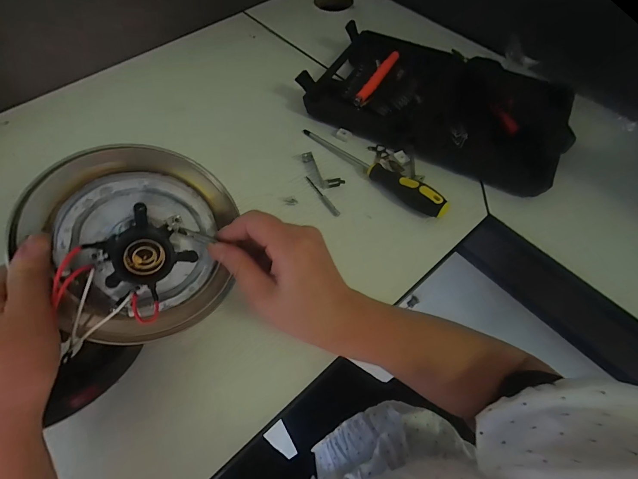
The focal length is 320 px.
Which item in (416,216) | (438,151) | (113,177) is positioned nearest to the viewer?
(113,177)

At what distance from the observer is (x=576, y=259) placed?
1.874 feet

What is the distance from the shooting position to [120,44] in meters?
0.55

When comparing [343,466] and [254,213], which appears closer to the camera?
[254,213]

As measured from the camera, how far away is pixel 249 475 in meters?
0.51

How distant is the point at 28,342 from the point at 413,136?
434mm

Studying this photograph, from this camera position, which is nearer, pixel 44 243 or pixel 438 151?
pixel 44 243

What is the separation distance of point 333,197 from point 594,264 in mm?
486

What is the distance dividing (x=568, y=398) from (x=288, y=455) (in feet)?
1.52

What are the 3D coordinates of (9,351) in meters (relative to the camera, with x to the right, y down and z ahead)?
(-0.175, 0.063, 0.179)

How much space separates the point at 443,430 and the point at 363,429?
111 millimetres

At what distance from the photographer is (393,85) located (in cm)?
49.5

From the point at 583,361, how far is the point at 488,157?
32.0cm

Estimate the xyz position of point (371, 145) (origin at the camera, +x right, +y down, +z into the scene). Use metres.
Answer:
(0.073, -0.131, 0.445)

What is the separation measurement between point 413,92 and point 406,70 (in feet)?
0.20

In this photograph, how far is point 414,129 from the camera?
1.436ft

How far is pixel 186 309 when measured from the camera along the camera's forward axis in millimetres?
262

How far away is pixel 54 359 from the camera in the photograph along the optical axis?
200 mm

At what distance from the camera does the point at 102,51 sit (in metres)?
0.54

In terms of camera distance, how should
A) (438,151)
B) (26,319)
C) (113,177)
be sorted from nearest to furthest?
(26,319) → (113,177) → (438,151)

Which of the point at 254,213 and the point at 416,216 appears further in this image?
the point at 416,216

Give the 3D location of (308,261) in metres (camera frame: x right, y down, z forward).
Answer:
(-0.006, 0.014, 0.201)

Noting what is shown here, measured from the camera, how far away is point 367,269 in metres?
0.38
